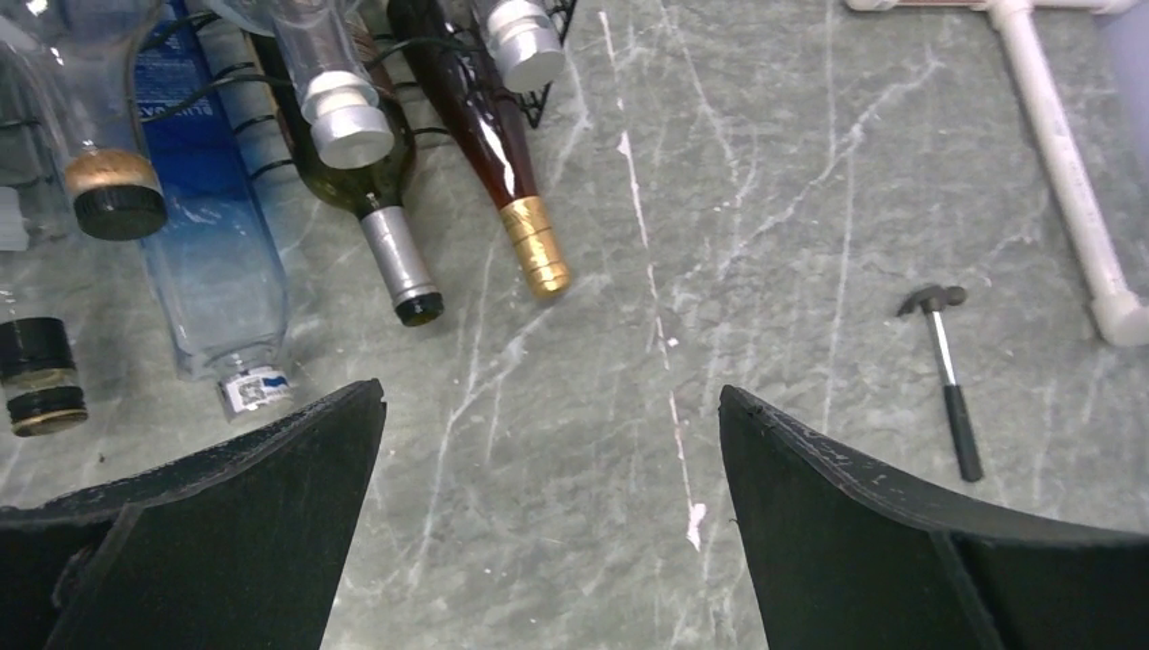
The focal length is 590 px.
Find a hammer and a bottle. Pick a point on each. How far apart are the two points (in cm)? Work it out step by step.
Hammer: pixel (939, 297), depth ≈ 50.4 cm
Bottle: pixel (457, 75), depth ≈ 37.7 cm
Offset across the image ≈ 41.7 cm
Depth offset = 50.4 - 37.7 = 12.7 cm
Straight-line distance = √(offset across the image² + depth offset²) = √(41.7² + 12.7²) = 43.6 cm
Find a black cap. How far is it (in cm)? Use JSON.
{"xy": [121, 210], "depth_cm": 21.8}
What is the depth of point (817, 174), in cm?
51.6
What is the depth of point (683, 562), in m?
0.414
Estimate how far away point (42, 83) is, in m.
0.229
